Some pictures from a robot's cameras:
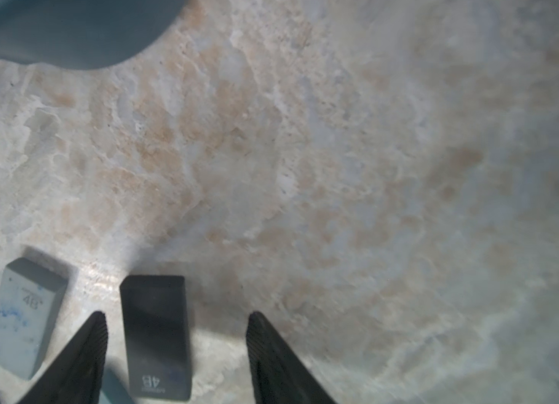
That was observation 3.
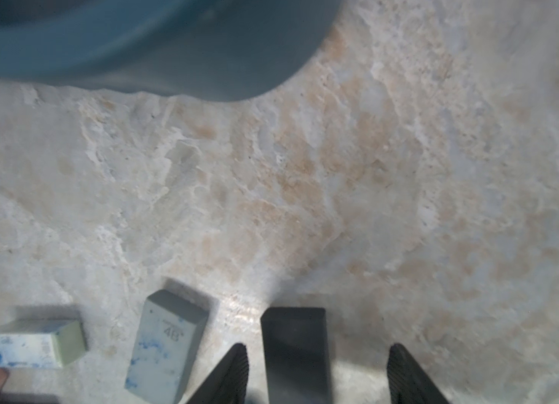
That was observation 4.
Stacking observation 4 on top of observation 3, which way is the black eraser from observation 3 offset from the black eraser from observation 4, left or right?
left

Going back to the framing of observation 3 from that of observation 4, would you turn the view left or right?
right

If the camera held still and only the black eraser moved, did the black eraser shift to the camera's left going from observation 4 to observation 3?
yes

